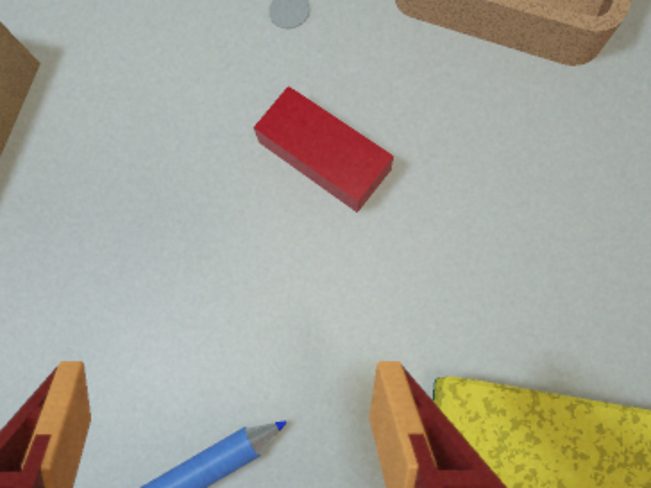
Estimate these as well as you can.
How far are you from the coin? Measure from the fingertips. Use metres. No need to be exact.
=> 0.26 m.
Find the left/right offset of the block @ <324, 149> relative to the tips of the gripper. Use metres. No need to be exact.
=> Right 0.05 m.
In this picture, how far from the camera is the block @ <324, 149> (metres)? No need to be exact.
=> 0.32 m.
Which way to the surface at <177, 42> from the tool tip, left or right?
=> Left.
